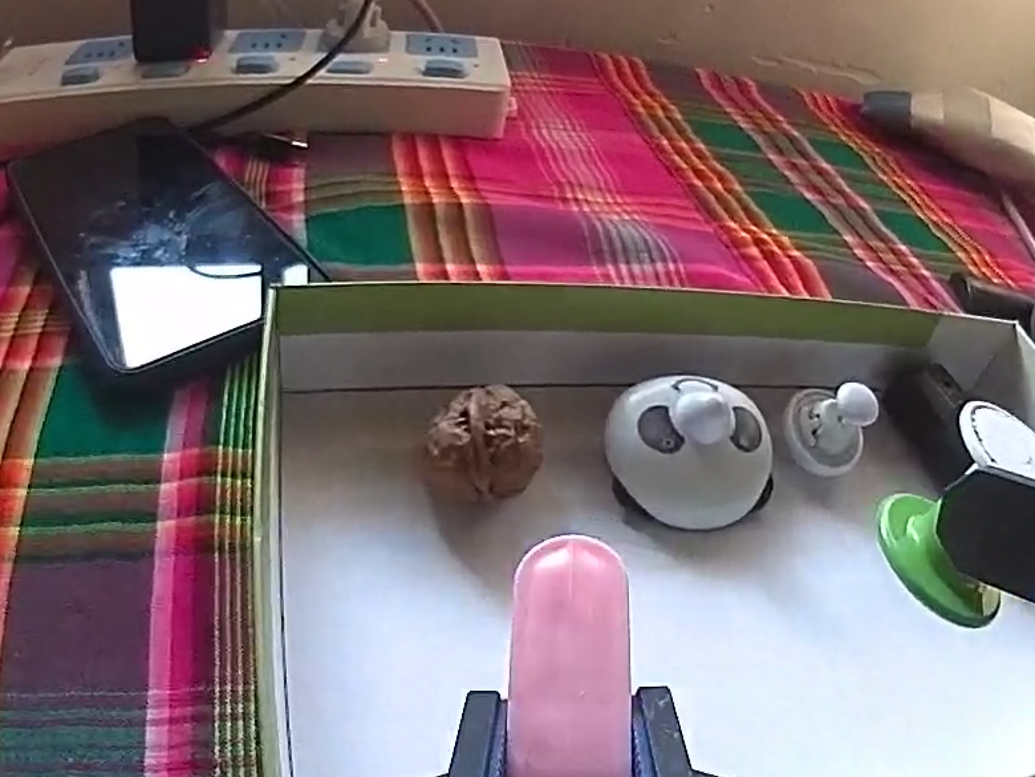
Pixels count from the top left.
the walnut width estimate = 26 mm.
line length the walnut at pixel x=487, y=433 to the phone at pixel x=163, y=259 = 132 mm.
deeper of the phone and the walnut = The phone.
